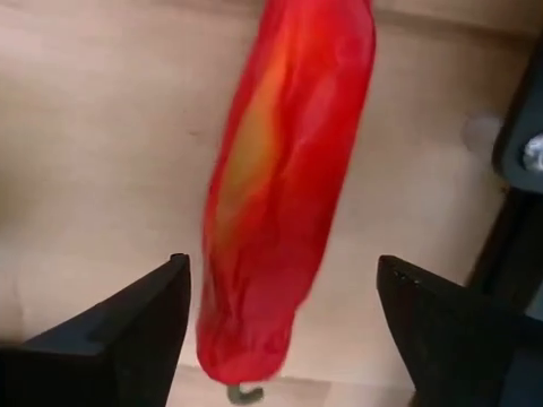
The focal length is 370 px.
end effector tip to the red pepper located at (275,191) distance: 1 inch.
